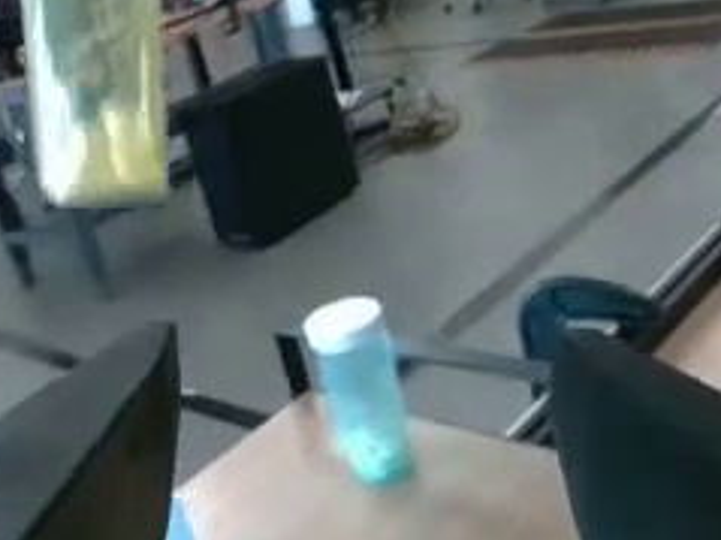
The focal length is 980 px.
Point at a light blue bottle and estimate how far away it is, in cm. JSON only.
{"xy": [345, 333], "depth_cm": 32.8}
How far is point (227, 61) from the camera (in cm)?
448.6
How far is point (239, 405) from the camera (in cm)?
255.8
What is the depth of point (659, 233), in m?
2.783
